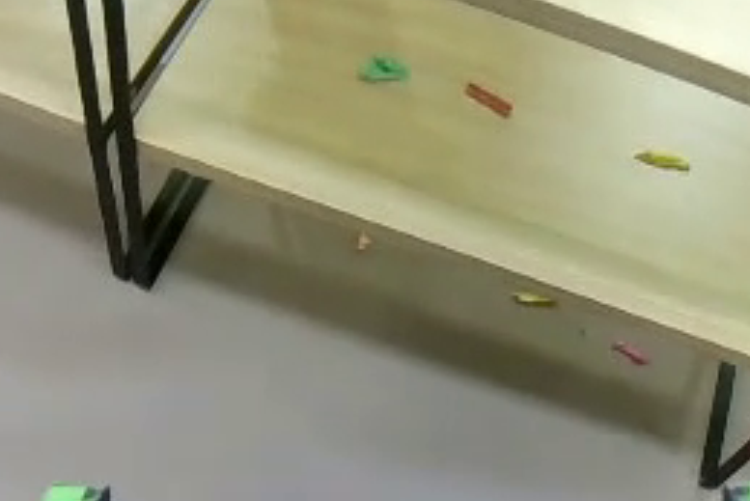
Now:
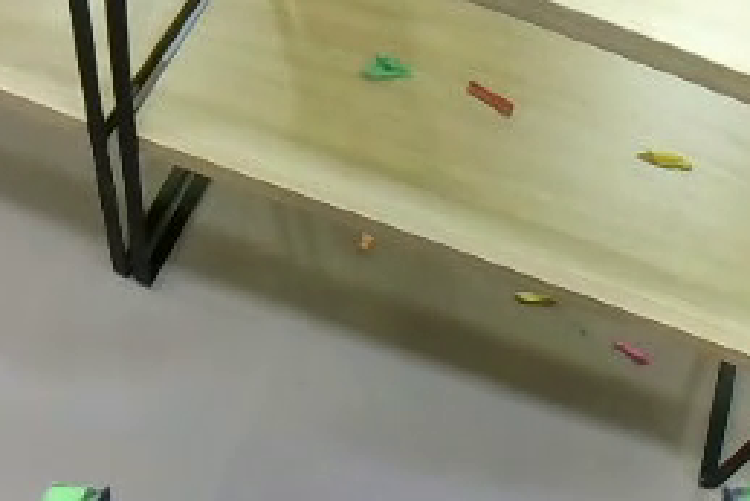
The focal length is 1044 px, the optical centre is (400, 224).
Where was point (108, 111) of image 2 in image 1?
[106, 114]
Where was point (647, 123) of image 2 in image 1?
[644, 123]
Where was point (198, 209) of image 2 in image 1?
[196, 212]
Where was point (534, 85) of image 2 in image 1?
[530, 86]
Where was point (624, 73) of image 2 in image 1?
[620, 74]
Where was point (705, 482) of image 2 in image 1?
[704, 482]
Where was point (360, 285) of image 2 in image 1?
[358, 286]
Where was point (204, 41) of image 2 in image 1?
[201, 44]
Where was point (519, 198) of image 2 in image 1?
[517, 199]
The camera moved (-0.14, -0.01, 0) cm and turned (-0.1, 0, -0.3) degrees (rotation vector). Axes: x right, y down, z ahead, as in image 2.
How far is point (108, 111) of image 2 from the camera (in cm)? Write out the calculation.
Match in image 1: (106, 114)
Lens distortion: too large to triangulate
Depth by eye ≈ 52.7 cm
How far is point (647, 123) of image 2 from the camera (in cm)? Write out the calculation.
Match in image 1: (644, 123)
Lens distortion: small
Without the rotation = (644, 123) rotated by (0.1, 0, 0.3) degrees = (645, 122)
Parallax in x = 645 - 647 = -2 px, too small to triangulate
Depth by eye ≈ 59.4 cm
